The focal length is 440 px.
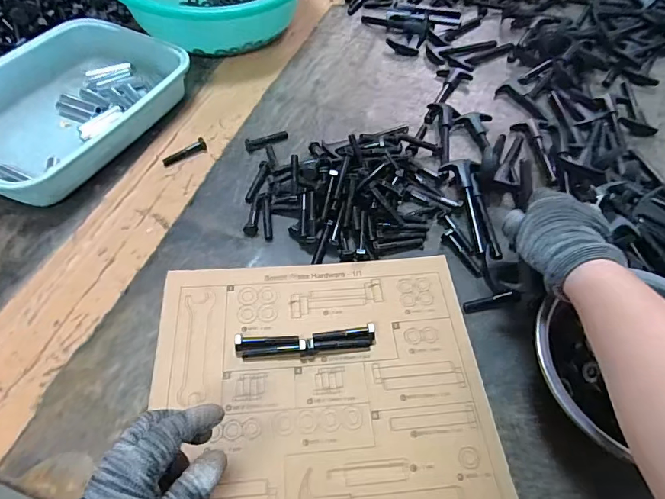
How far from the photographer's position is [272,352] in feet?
1.366

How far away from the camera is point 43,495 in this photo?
356 mm

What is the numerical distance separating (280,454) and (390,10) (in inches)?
30.38

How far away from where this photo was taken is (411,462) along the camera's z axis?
0.367m

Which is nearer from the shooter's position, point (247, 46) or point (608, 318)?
point (608, 318)

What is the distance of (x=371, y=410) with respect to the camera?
0.391 meters

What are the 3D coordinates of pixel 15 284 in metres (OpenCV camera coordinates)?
(-0.341, 0.038, 0.471)

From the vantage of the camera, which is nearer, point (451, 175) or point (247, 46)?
point (451, 175)

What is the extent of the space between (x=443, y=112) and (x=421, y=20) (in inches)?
9.37

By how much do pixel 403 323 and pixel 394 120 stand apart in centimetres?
33.6

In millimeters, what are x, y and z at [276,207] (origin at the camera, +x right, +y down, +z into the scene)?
(-67, -51, 526)

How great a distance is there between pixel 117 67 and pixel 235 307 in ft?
1.610

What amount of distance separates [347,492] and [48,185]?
1.523 ft

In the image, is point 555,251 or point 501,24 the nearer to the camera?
point 555,251

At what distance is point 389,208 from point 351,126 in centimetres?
18.2

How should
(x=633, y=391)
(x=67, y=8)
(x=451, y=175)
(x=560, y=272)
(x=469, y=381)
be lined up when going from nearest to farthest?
1. (x=633, y=391)
2. (x=560, y=272)
3. (x=469, y=381)
4. (x=451, y=175)
5. (x=67, y=8)

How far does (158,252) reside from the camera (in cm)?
49.8

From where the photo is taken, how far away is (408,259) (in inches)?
19.14

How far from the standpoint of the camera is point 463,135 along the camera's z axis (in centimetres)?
63.2

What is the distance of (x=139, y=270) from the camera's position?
0.484 meters

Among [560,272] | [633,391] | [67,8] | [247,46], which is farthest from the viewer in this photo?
[67,8]

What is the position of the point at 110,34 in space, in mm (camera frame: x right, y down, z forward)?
(-347, -335, 684)

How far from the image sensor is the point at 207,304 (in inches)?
17.48
